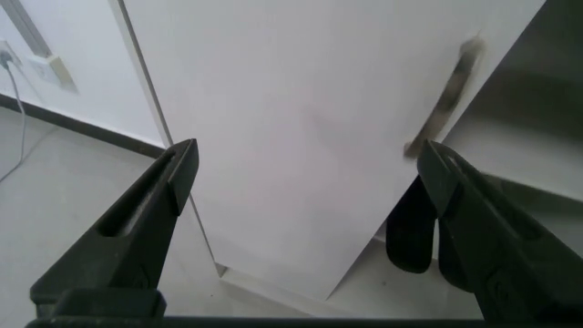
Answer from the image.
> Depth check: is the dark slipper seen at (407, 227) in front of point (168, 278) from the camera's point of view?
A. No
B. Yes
B
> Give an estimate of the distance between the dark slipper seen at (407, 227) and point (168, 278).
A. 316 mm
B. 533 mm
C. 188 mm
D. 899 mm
B
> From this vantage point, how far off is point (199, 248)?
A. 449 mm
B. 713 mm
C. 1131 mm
B
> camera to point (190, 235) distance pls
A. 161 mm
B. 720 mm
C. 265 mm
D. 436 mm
B
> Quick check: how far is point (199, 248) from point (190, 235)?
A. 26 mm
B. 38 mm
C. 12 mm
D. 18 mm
B
